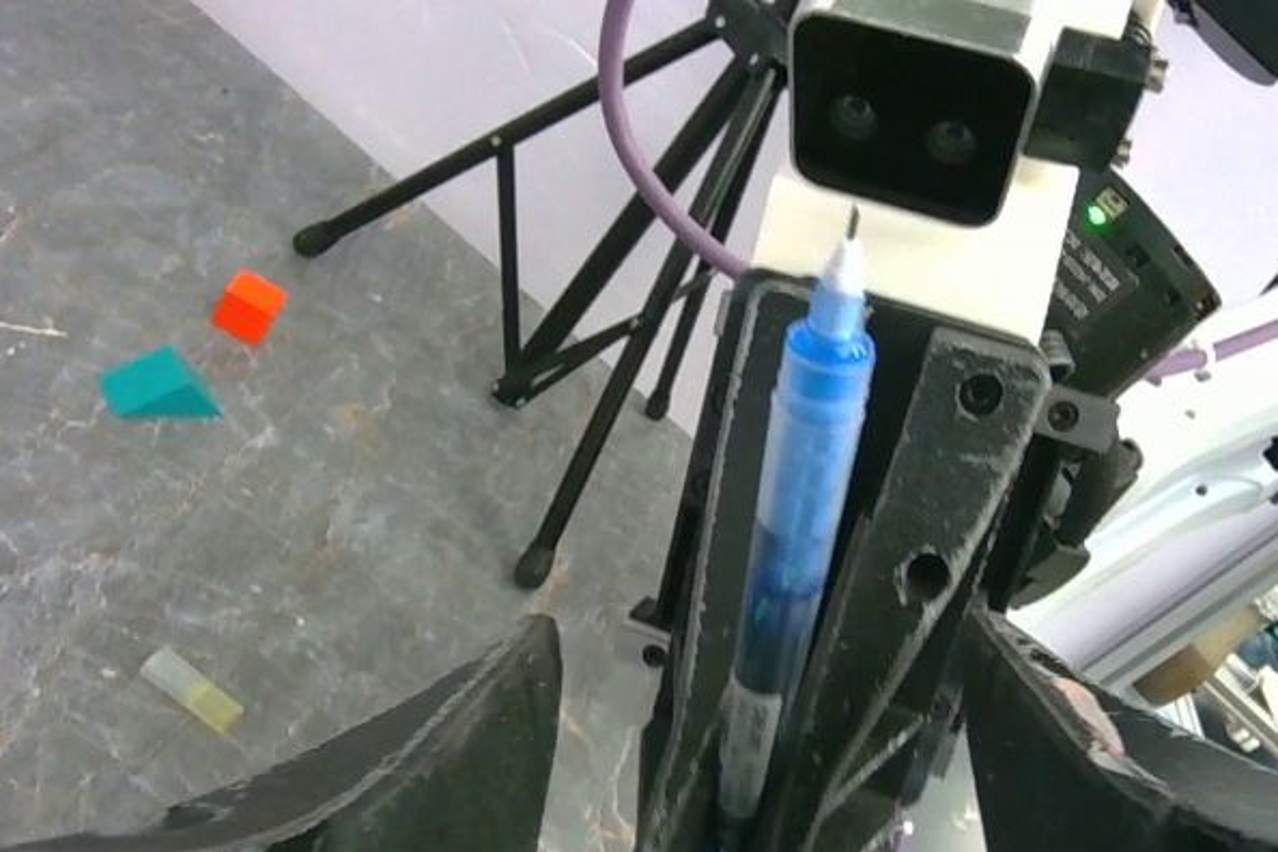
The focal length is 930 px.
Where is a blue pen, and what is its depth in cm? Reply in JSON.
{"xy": [829, 353], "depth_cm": 12.4}
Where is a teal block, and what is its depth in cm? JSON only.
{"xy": [151, 386], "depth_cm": 43.1}
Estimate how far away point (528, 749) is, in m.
0.100
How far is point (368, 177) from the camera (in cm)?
70.3
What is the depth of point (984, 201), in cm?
16.6
